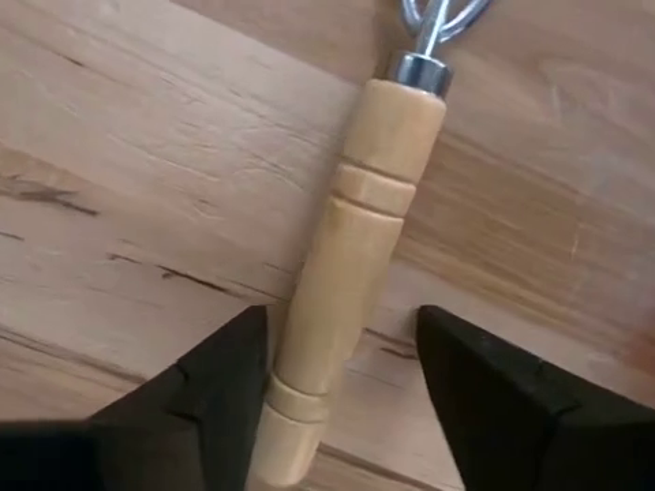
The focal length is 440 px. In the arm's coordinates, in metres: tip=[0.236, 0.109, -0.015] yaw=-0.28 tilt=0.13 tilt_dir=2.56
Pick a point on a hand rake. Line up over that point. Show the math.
Hand rake: at (362, 246)
Going straight down, the gripper lands at: (350, 319)
Gap right in the picture ≈ 0.002 m
Gap up in the picture ≈ 0.022 m
Picture right, in the arm's axes = (cos(yaw), sin(yaw)) = (cos(-0.28), sin(-0.28)) = (0.961, -0.276)
Picture up, in the arm's axes = (-sin(yaw), cos(yaw)) = (0.276, 0.961)
Move = gap right · picture right + gap up · picture up = 0.002 · (0.961, -0.276) + 0.022 · (0.276, 0.961) = (0.008, 0.021) m
Target = tip + move = (0.236, 0.109) + (0.008, 0.021) = (0.244, 0.130) m
Distance to move = √(0.008² + 0.021²) = 0.022 m
Already lined up (within 0.02 m)? 0.022 ≥ 0.02, so no
